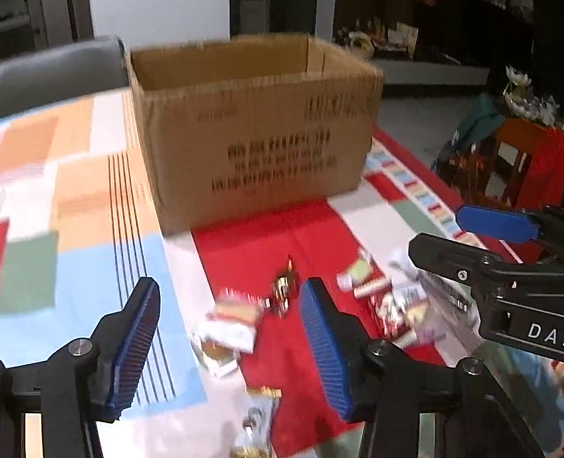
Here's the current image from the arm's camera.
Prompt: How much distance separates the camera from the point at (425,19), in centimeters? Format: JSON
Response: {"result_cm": 229.0}

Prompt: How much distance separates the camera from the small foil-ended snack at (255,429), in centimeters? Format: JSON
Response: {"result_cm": 19.2}

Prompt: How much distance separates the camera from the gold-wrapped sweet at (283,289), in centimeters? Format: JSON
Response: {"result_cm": 27.3}

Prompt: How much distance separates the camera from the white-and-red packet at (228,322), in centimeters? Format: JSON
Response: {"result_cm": 23.9}

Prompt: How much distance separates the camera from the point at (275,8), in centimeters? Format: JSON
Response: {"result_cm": 293.6}

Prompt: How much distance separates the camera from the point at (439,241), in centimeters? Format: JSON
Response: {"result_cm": 15.3}

